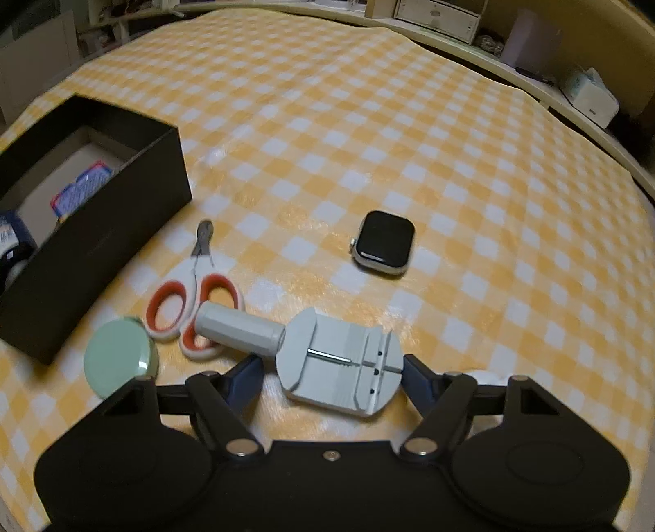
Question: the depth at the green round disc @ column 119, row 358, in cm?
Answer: 13.5 centimetres

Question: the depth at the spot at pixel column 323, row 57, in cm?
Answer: 32.9 centimetres

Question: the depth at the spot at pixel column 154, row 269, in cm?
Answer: 18.1 centimetres

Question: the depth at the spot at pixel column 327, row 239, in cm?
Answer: 20.7 centimetres

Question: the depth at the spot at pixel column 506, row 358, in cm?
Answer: 17.3 centimetres

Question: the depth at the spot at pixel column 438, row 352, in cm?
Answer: 17.3 centimetres

